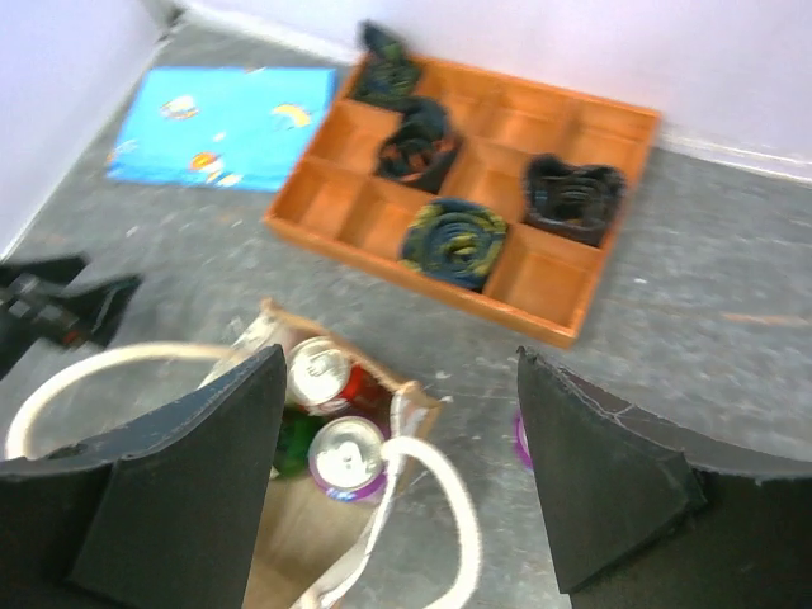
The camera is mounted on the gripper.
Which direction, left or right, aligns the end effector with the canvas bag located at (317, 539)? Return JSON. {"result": "left"}
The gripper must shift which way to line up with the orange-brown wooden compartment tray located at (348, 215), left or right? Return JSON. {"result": "left"}
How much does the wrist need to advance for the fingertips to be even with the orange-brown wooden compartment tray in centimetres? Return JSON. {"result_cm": 32.7}
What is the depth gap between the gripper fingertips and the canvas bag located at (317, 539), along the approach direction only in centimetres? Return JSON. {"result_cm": 3.8}
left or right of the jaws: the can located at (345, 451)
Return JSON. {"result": "left"}
